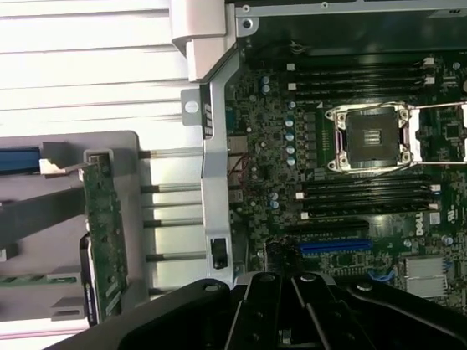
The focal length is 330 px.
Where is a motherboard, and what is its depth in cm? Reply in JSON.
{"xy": [363, 155], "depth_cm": 36.1}
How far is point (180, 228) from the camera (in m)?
0.378
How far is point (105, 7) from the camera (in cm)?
36.7
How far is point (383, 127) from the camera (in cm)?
36.0
